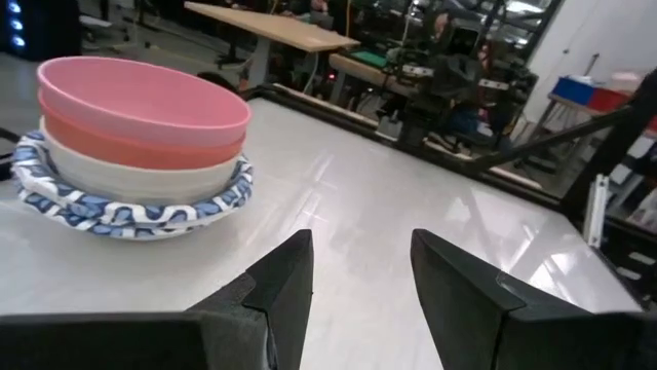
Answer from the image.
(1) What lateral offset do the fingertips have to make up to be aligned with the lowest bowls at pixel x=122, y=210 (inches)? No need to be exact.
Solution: Left: 6 inches.
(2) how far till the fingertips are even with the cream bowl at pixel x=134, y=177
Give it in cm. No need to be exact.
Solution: Roughly 13 centimeters.
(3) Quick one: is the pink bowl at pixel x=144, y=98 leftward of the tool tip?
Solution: Yes.
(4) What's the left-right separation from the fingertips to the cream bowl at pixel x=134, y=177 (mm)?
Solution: Left: 153 millimeters.
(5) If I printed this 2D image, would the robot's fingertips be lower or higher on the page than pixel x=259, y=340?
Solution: Higher.
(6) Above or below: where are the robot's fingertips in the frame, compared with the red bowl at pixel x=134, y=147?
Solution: Below.
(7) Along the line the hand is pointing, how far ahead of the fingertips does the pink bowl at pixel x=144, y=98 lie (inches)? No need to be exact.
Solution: Roughly 10 inches.
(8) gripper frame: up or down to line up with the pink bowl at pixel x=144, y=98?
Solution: Up.
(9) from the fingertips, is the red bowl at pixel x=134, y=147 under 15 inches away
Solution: Yes.
